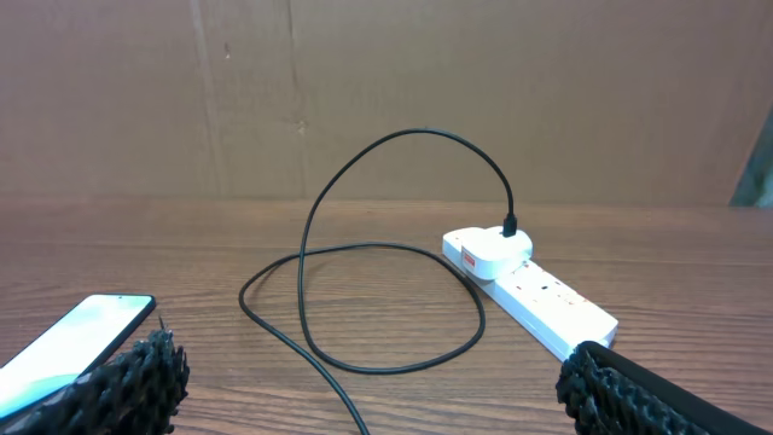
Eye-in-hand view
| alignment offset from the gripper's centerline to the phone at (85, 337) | left: 270 mm / down: 174 mm |
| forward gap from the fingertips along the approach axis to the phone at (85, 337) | 199 mm |
